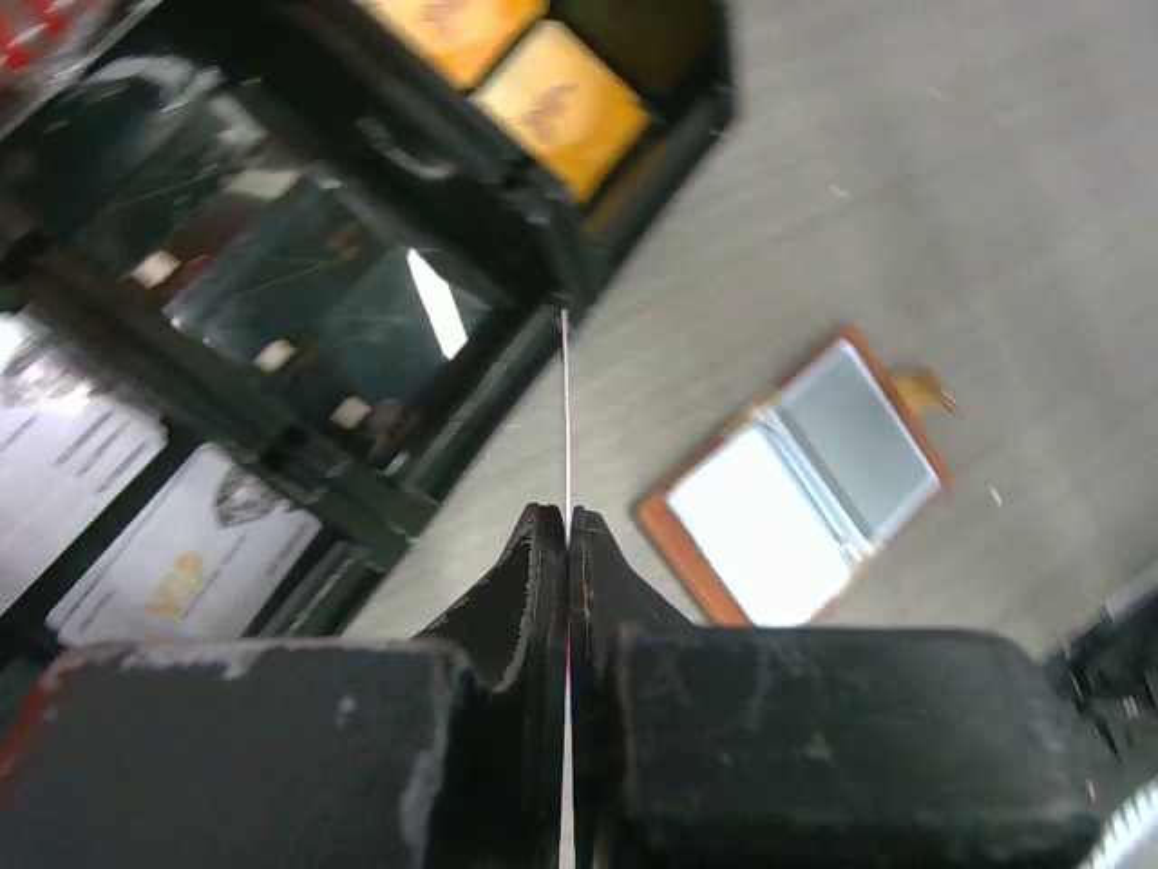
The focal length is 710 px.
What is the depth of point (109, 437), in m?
0.25
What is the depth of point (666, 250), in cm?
34.7
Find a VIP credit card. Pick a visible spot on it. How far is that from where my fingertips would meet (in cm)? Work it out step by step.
Where the fingertips would meet: at (564, 525), depth ≈ 14.9 cm
VIP credit card: at (194, 565), depth ≈ 27.3 cm
Forward = object depth - fingertip depth = 27.3 - 14.9 = 12.4 cm
Right of the fingertips ≈ -14.6 cm
Down from the fingertips ≈ 3.1 cm
Distance = √(forward² + right² + down²) = √(12.4² + (-14.6)² + 3.1²) = 19.4 cm
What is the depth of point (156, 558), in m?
0.27
